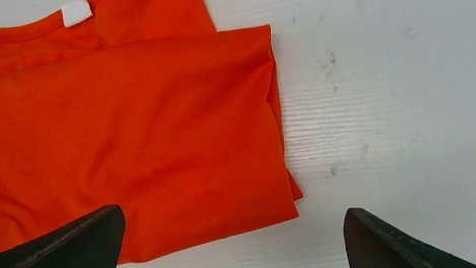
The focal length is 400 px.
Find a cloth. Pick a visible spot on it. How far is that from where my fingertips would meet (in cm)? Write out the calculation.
Where the fingertips would meet: pixel (232, 214), depth: about 14.9 cm
Cloth: pixel (143, 109), depth: about 29.6 cm
Ahead = object depth - fingertip depth = 29.6 - 14.9 = 14.7 cm
Right of the fingertips: about -7.3 cm
Down from the fingertips: about -6.1 cm
Distance = sqrt(ahead^2 + right^2 + down^2) = sqrt(14.7^2 + (-7.3)^2 + (-6.1)^2) = 17.5 cm
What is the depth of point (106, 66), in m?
0.296
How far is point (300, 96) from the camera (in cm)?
30.8
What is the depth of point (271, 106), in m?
0.295
